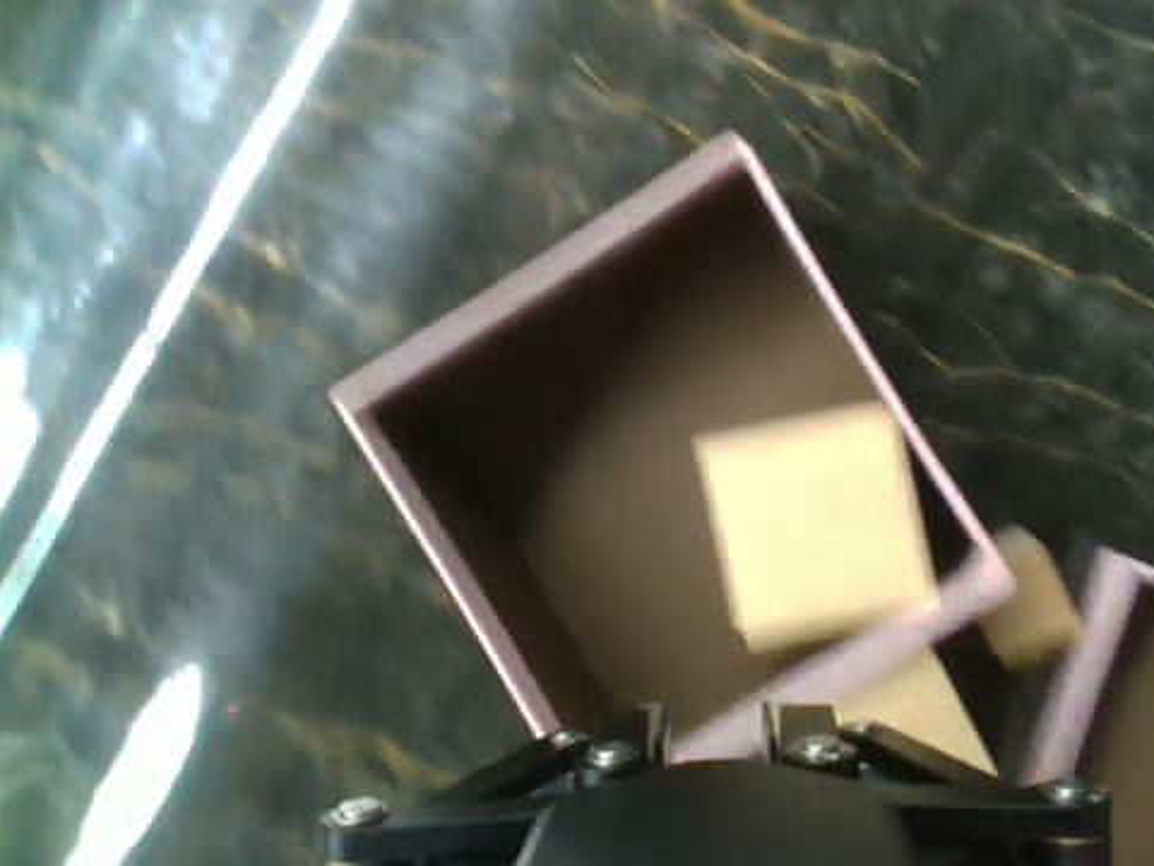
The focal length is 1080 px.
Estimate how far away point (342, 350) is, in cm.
39.6
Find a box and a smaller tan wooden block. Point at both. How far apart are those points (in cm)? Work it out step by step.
Box: at (667, 335), depth ≈ 38.4 cm
Smaller tan wooden block: at (806, 477), depth ≈ 32.8 cm
Offset across the image ≈ 6.6 cm
Depth offset = 38.4 − 32.8 = 5.6 cm
Total distance = √(offset across the image² + depth offset²) = √(6.6² + 5.6²) = 8.7 cm
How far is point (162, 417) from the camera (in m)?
0.401
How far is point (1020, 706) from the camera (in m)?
0.385
